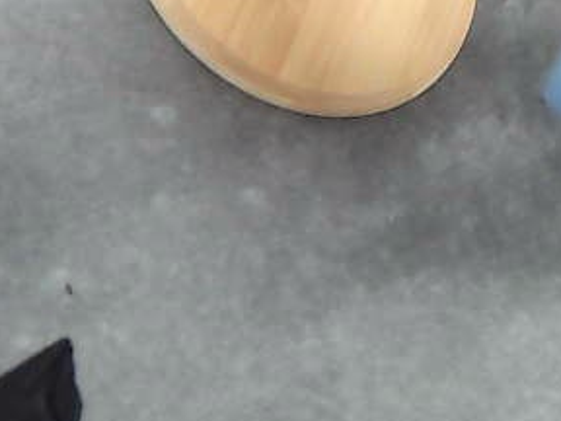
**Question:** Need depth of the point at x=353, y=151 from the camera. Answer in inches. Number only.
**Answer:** 13.6

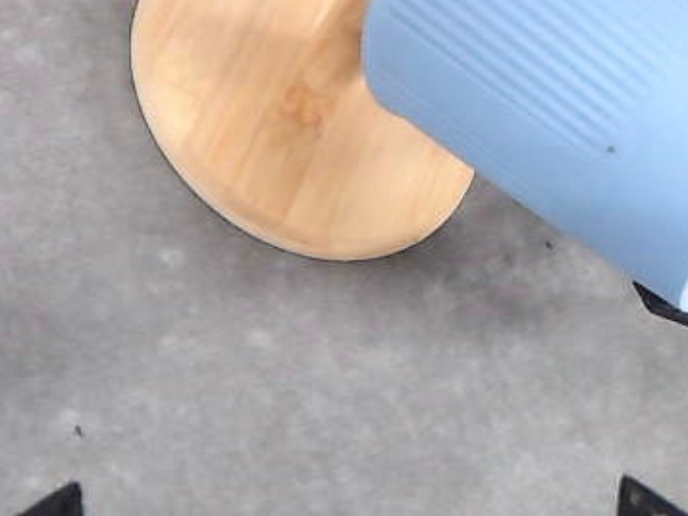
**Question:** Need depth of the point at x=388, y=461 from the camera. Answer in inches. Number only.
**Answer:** 12.9

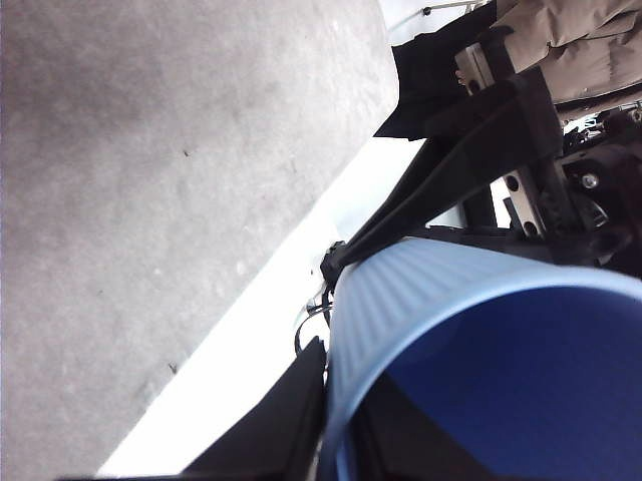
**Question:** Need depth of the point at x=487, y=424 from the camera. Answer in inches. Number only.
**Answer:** 5.7

